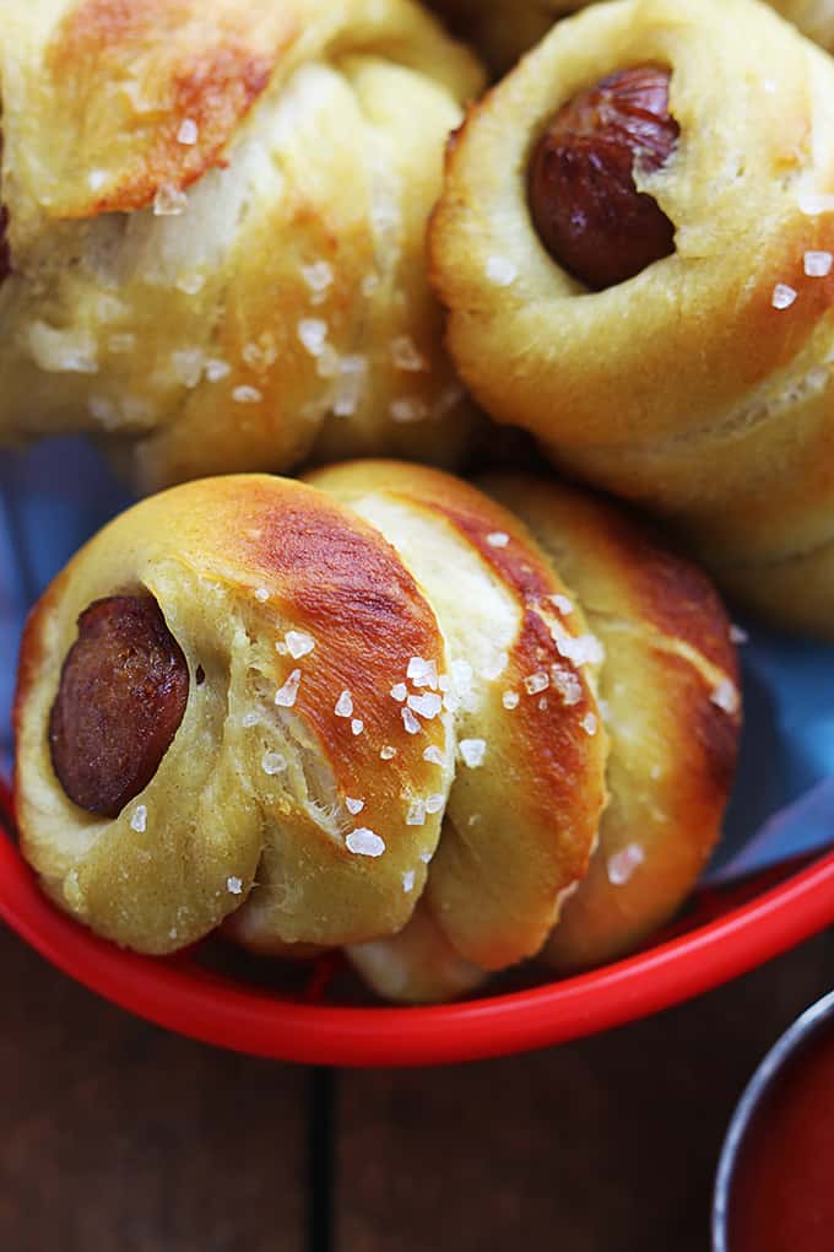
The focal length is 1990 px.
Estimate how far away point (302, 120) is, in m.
0.24
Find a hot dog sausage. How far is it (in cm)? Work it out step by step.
Position in the image: (117, 702)
Opposite edges: (93, 810), (139, 598)
Span in pixels = √((139 − 93)² + (810 − 598)²) = 217 px
Physical span ≈ 2.4 cm
Depth = focal length × physical span ÷ span in pixels = 1990 × 2.4 ÷ 217 = 22.0 cm
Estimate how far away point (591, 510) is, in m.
0.25
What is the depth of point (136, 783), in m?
0.22
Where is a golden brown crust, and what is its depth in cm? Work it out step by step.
Position in the image: (395, 727)
Opposite edges: (15, 727), (735, 722)
Span in pixels = √((735 − 15)² + (727 − 722)²) = 720 px
Physical span ≈ 8.0 cm
Depth = focal length × physical span ÷ span in pixels = 1990 × 8.0 ÷ 720 = 22.1 cm
